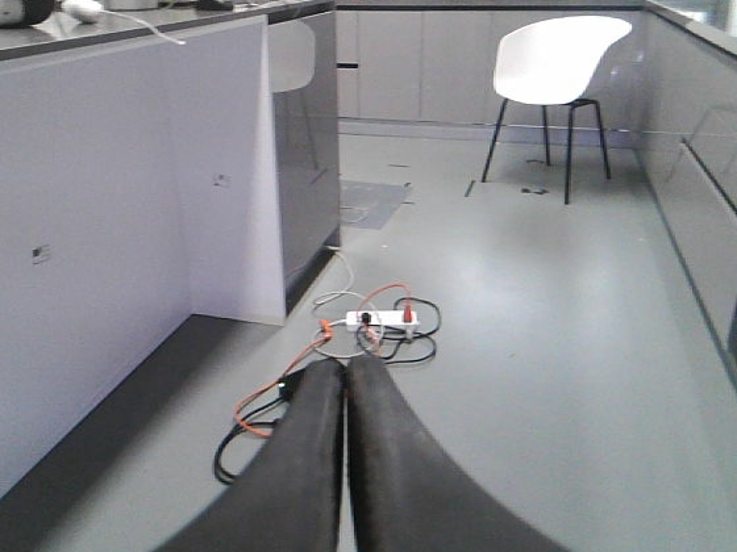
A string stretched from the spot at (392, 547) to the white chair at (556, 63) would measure 321 centimetres.
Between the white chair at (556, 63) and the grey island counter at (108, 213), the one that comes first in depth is the grey island counter.
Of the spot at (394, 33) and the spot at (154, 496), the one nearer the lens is the spot at (154, 496).
